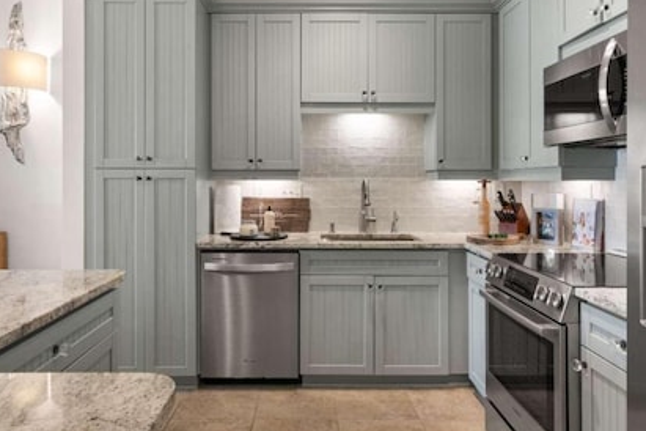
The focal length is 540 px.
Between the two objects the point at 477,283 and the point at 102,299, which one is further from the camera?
the point at 477,283

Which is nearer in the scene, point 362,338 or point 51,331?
point 51,331

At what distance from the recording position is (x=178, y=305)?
3.42m

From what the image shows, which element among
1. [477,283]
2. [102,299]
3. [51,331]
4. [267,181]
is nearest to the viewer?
[51,331]

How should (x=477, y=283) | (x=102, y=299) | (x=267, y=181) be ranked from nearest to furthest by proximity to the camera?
(x=102, y=299)
(x=477, y=283)
(x=267, y=181)

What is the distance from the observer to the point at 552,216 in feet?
10.9

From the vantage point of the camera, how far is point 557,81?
8.38 feet

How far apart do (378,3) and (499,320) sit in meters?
2.30

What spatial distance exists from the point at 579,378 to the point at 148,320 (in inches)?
98.5

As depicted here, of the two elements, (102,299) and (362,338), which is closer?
(102,299)

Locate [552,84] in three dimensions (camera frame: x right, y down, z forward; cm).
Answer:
(111, -64, 261)

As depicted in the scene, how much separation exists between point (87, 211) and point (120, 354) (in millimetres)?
928

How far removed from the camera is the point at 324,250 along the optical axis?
137 inches

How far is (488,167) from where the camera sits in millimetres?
3758

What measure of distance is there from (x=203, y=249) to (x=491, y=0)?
2571mm

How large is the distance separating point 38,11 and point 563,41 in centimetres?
360

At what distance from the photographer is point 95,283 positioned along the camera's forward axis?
2016 millimetres

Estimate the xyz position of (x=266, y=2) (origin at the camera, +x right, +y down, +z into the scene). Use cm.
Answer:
(-40, -148, 368)

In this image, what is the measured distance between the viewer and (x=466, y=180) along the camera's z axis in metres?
3.93

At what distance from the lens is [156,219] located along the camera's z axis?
3.40 metres

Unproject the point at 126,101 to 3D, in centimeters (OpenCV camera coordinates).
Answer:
(-125, -73, 336)

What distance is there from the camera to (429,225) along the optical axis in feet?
13.2

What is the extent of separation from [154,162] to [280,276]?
1078 mm
